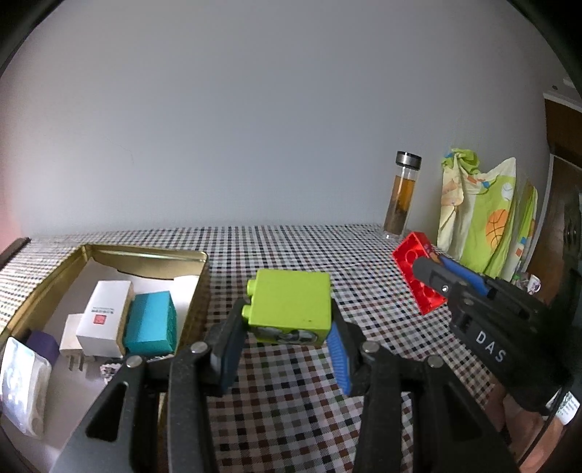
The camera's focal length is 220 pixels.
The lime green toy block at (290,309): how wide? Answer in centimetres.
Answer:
3.9 cm
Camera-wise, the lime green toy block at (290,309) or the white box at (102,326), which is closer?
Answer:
the lime green toy block
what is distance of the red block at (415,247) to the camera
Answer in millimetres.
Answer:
164 mm
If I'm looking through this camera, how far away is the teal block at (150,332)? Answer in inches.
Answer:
5.7 in
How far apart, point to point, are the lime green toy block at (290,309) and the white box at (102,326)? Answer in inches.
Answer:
6.0 in
